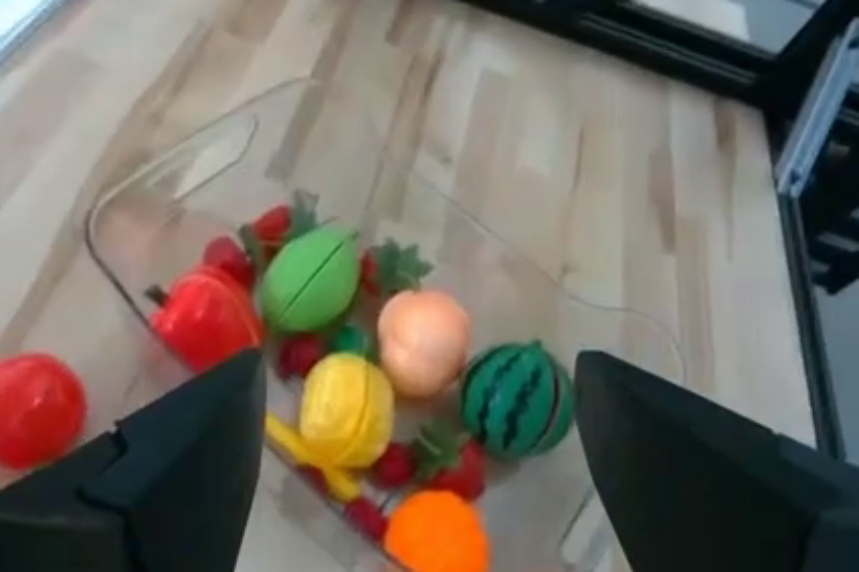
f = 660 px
Is the x-value of the watermelon at (516, 399) larger than that of the Produce at (378, 399) in the image? yes
Horizontally in the camera view, the space between the Produce at (378, 399) and the watermelon at (516, 399) lies on which side of the watermelon at (516, 399), right or left? left
